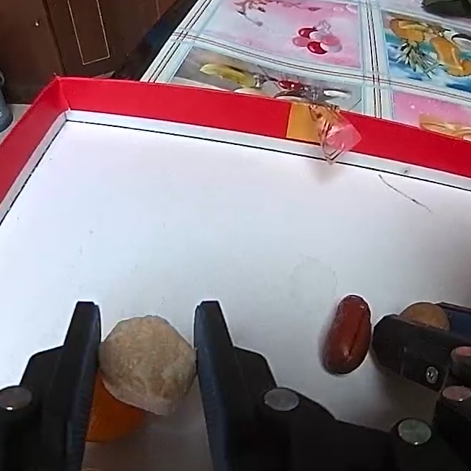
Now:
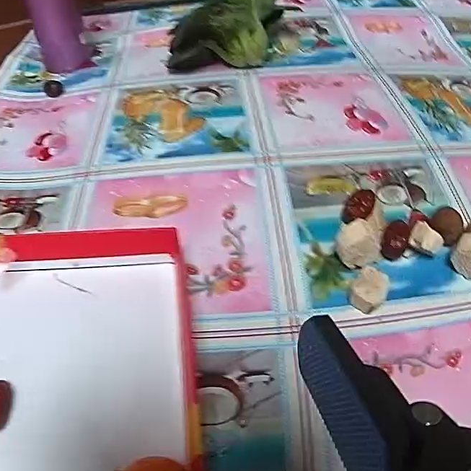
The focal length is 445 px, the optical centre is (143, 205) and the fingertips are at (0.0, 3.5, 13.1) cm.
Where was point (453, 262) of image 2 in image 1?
out of view
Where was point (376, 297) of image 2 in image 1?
out of view
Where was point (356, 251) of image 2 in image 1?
out of view
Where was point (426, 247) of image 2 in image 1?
out of view
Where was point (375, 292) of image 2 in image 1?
out of view
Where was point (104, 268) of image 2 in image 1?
[436, 184]
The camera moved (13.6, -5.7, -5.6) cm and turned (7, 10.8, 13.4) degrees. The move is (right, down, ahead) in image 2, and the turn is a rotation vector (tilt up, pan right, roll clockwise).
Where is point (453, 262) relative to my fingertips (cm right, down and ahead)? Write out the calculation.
Match in image 1: out of view, so can't triangulate
Depth ≈ 23.1 cm
Right of the camera ≈ 19.7 cm
Down from the camera ≈ 3.6 cm
From the fingertips = (right, down, depth) - fingertips = (19.7, 3.6, 23.1) - (0.0, 3.5, 13.1) = (19.7, 0.1, 10.0) cm
Would the fingertips close on that exact spot? no
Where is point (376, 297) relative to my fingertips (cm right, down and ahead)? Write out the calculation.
Match in image 1: out of view, so can't triangulate
Depth ≈ 22.3 cm
Right of the camera ≈ 13.2 cm
Down from the camera ≈ 5.2 cm
From the fingertips = (right, down, depth) - fingertips = (13.2, 5.2, 22.3) - (0.0, 3.5, 13.1) = (13.2, 1.7, 9.2) cm
Would the fingertips close on that exact spot? no
